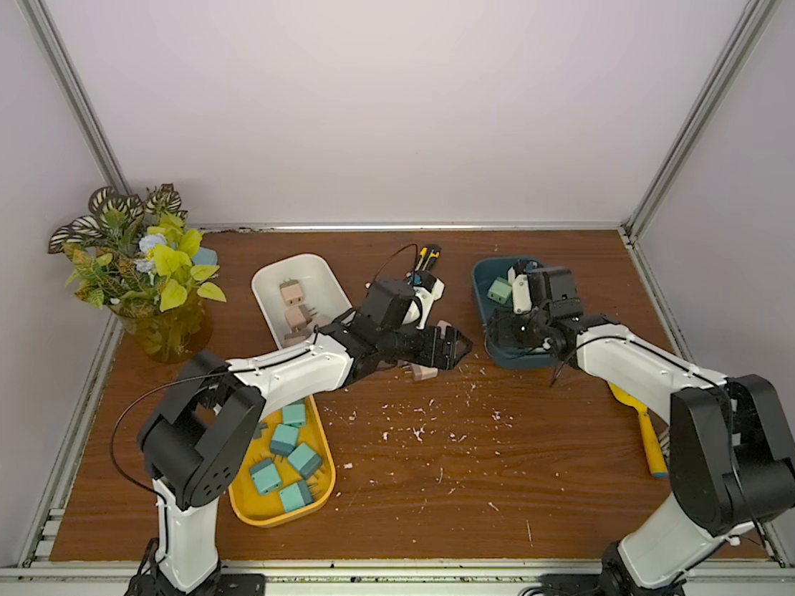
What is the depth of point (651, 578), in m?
0.61
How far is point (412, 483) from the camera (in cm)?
85.9
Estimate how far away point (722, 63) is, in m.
0.93
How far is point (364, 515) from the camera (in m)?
0.83
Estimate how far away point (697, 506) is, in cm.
48.3
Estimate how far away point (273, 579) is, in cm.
78.8
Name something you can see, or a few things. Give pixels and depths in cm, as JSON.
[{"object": "teal plug", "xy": [284, 438], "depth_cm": 88.7}, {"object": "teal plug", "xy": [305, 460], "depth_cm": 85.6}, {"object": "potted green plant", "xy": [140, 258], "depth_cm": 84.8}]
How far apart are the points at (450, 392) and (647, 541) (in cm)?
40.1
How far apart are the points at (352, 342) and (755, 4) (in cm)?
86.2
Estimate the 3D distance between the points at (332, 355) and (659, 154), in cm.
88.2
